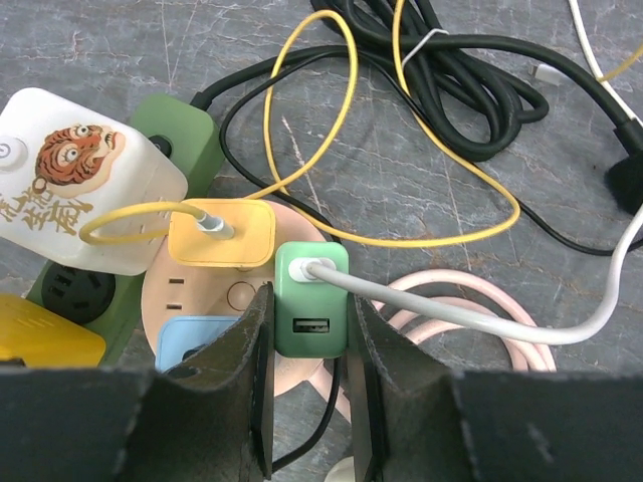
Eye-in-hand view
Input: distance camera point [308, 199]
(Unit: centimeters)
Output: The camera is 22.8 cm from point [308, 199].
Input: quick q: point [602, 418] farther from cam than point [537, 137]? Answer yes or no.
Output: No
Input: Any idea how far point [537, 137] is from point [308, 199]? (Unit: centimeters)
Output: Looks like 14.1 cm.
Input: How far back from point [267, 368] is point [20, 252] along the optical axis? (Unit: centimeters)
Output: Point [20, 252] is farther by 13.1 cm.
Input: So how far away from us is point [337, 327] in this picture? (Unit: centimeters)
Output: About 13.2 cm from the camera.
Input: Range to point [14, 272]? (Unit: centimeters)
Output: Close to 22.2 cm.
